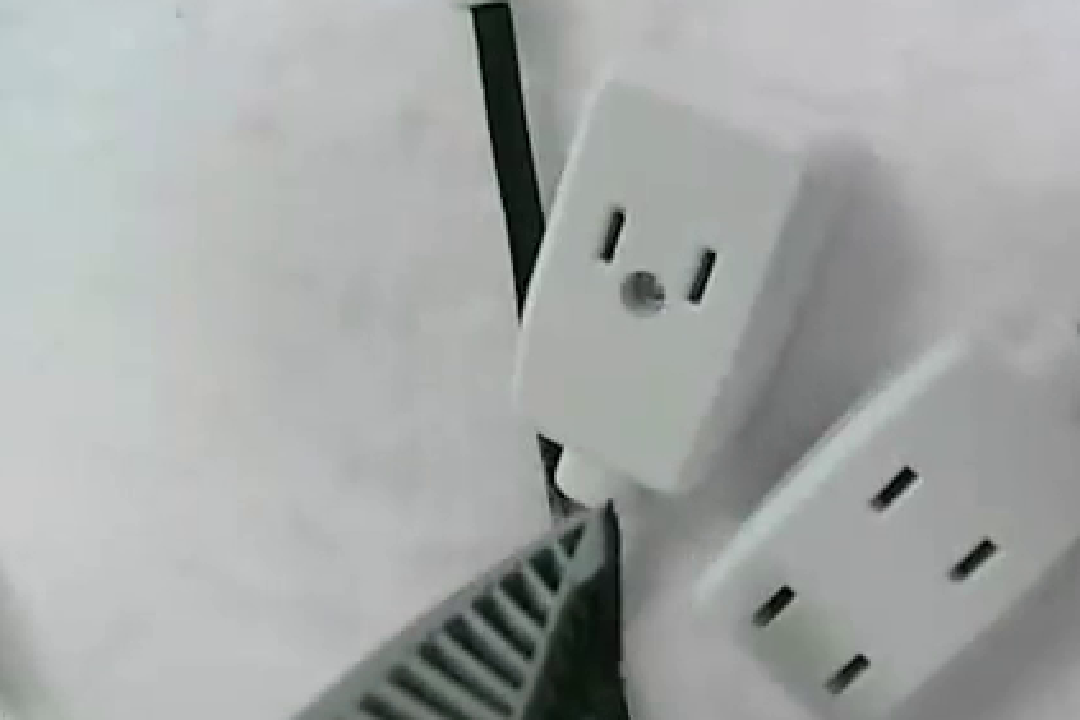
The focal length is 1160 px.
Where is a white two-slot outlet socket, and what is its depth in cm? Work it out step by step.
Pixel: (682, 233)
Edges: (540, 263), (778, 354)
Apparent size = √((778 - 540)² + (354 - 263)²) = 255 px
True size ≈ 3.1 cm
Depth = focal length · true size / apparent size = 1160 · 3.1 / 255 = 14.1 cm
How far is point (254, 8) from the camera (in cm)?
15.5
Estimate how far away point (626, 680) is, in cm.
16.7
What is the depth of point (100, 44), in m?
0.163
